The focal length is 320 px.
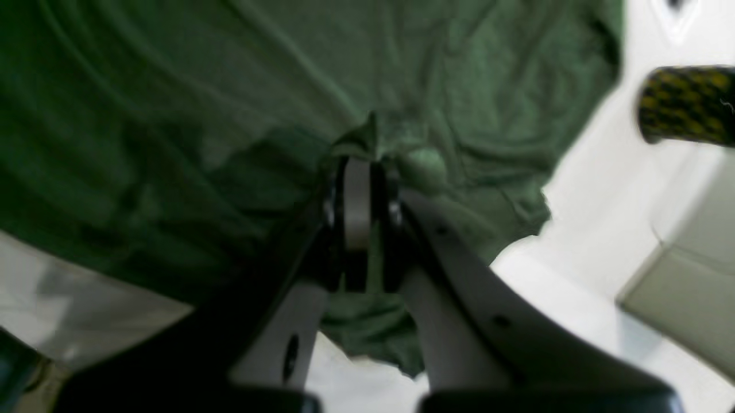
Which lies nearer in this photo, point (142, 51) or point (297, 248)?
point (297, 248)

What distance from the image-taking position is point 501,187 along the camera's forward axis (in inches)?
12.72

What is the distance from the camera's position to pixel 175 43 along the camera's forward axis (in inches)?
8.59

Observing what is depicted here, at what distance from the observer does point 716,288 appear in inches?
14.68

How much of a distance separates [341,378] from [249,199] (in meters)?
0.219

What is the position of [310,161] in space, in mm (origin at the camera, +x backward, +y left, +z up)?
(-266, 48, 38)

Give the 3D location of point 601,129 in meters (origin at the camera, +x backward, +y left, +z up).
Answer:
(-0.354, -0.264, 0.088)

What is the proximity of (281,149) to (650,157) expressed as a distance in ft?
1.466

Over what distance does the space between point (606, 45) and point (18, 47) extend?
49.0 centimetres

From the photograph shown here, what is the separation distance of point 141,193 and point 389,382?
12.37 inches

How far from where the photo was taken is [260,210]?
26.2 centimetres

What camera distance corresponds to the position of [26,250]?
0.222 m

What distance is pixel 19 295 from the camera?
0.748 ft

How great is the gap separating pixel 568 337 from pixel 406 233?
4.3cm

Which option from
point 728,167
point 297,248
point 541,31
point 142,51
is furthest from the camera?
point 728,167

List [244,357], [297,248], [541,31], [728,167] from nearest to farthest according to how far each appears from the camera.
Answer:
1. [244,357]
2. [297,248]
3. [541,31]
4. [728,167]

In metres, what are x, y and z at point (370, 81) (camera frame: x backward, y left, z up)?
(-0.267, -0.002, 0.107)

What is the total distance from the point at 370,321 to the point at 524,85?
0.903 ft

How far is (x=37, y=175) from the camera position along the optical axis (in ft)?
0.697

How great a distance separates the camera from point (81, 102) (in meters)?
0.211

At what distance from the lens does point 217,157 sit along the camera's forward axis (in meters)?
0.245

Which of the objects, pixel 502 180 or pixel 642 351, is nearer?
pixel 502 180

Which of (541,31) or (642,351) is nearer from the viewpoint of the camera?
(541,31)
